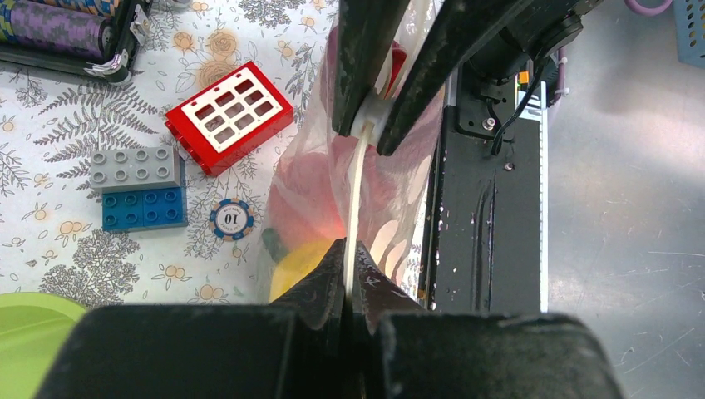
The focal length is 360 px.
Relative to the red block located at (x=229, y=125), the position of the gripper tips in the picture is lower.
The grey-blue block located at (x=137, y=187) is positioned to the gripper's left.
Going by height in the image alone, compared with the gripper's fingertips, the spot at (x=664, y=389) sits lower.
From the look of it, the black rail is 15.1in from the camera.
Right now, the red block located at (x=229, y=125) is 8.9in from the gripper tips.
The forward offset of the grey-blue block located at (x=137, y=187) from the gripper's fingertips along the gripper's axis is 4.7in.
